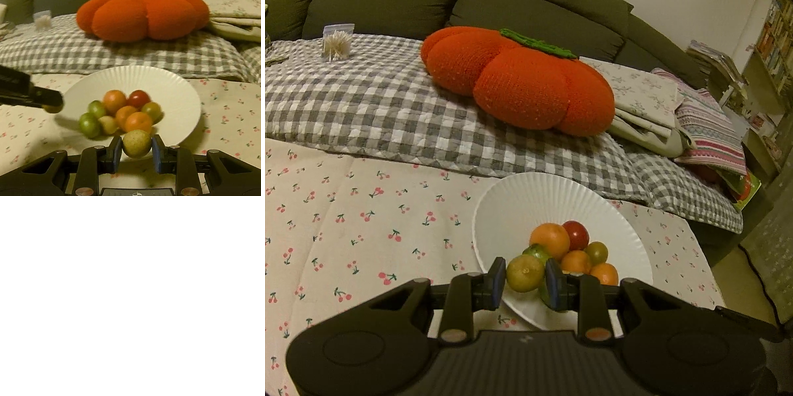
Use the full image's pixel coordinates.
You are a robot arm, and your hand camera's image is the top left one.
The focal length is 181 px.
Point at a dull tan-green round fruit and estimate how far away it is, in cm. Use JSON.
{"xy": [137, 144], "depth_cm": 13.1}
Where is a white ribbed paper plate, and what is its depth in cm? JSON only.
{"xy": [176, 84], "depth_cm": 29.7}
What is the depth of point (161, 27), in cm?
35.4
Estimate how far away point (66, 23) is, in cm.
68.3
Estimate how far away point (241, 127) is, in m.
0.248
